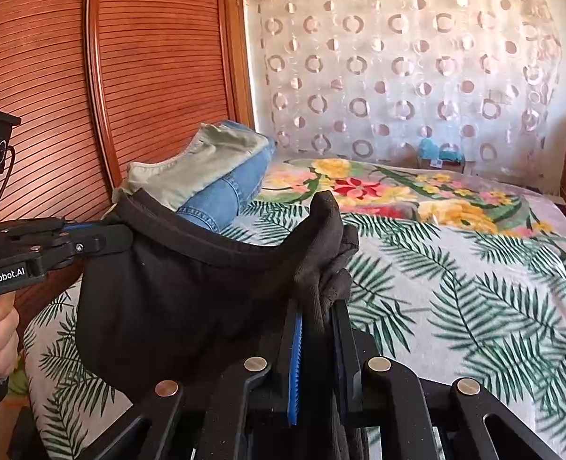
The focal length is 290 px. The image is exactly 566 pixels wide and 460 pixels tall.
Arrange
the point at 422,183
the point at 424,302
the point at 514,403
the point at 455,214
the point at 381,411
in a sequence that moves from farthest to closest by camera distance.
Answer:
the point at 422,183, the point at 455,214, the point at 424,302, the point at 514,403, the point at 381,411

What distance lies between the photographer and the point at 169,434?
5.3 centimetres

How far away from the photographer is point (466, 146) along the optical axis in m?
1.626

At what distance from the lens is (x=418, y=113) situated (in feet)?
5.626

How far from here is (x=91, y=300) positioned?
0.489 ft

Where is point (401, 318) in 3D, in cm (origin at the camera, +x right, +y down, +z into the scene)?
(11.3, 8.6, 26.0)

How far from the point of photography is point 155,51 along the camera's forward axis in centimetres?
85.5

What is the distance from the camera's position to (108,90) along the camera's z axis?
0.737 metres

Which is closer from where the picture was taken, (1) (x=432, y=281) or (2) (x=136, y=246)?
(2) (x=136, y=246)

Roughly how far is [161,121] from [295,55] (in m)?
1.401

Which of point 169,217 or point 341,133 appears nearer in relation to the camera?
point 169,217

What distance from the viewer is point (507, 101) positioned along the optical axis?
1329 mm

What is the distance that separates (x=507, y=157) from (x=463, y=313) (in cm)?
184.9

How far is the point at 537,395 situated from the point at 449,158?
1828mm

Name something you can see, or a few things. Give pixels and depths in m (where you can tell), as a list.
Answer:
- leaf-print cover (459,290): 0.277 m
- wooden wardrobe (83,55)

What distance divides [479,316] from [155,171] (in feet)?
1.490

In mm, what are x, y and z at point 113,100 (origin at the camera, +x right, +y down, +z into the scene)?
(-553, -412, 765)

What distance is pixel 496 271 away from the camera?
0.290 m
